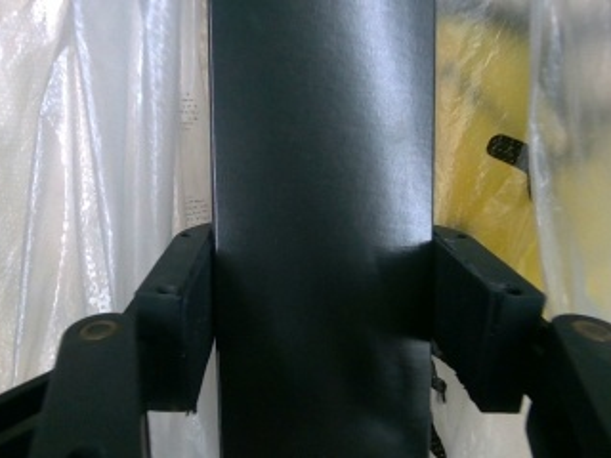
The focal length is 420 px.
How far away from the viewer does pixel [125, 275] sit in cm? -> around 13.9 cm
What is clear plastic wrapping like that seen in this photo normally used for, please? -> Packaging and protecting items
Given 3.8 cm, is the spot near [321, 191] nearer the camera than that? True or false? -> false
Need depth of pixel [128, 42] from the camera. Measure in cm. -> around 13.2 cm
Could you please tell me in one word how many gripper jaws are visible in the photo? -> Two
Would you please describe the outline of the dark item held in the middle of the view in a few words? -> A long rectangle with straight sides
